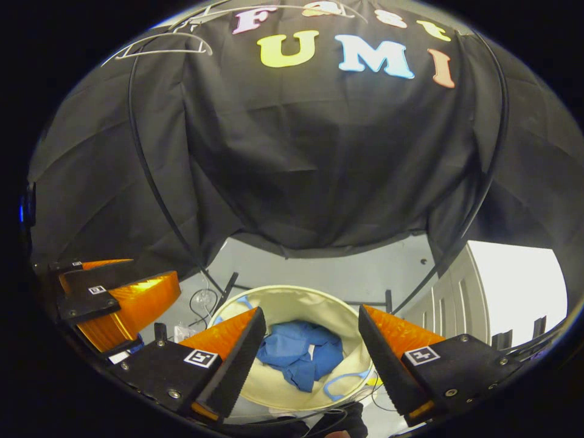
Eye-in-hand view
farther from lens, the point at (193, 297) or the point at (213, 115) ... the point at (193, 297)
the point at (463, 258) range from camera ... 371 millimeters
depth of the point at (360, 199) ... 903 millimeters
